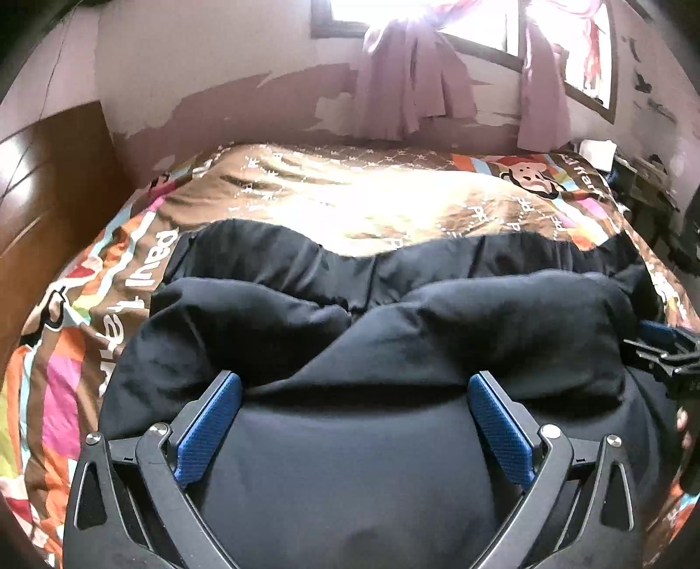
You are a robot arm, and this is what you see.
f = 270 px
<question>Which object has the greater depth, the point at (300, 114) or the point at (218, 396)?</question>
<answer>The point at (300, 114)</answer>
<question>So how far away from us is the point at (177, 140) in this picture? I need it in metres.</question>
<answer>About 0.743 meters</answer>
<question>The point at (263, 406) or the bed at (341, 201): which one is nearer the camera? Not visible? Then just say skip.</question>
<answer>The point at (263, 406)</answer>
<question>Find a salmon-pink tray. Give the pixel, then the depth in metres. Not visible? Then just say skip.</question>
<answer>skip</answer>
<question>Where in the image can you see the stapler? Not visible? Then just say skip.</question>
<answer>skip</answer>
